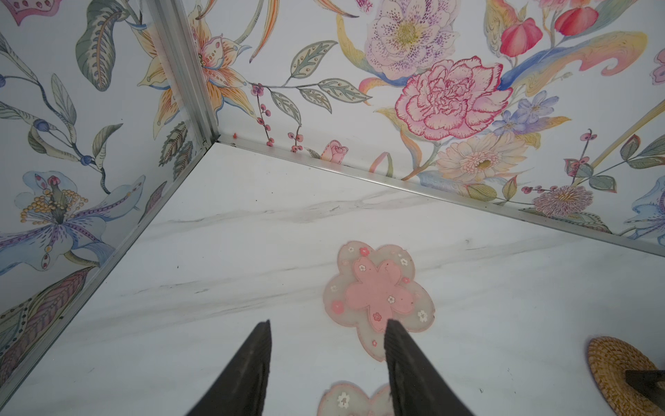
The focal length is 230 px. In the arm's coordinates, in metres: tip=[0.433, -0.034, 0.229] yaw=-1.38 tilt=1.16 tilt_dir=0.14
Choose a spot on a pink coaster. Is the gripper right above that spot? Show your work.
Pink coaster: at (372, 293)
Spot straight below the gripper: (304, 381)
Error right in the image ≈ 0.089 m
Error up in the image ≈ 0.096 m
Image right, in the arm's axes = (cos(yaw), sin(yaw)) = (cos(-1.38), sin(-1.38)) = (0.190, -0.982)
Image up, in the arm's axes = (-sin(yaw), cos(yaw)) = (0.982, 0.190)
Move = error right × image right + error up × image up = 0.089 × (0.190, -0.982) + 0.096 × (0.982, 0.190) = (0.111, -0.069) m
New position = tip + move = (0.433, -0.034) + (0.111, -0.069) = (0.544, -0.103) m
Distance to move = √(0.111² + (-0.069)²) = 0.131 m
Lined up (within 0.02 m)? 0.131 ≥ 0.02, so no
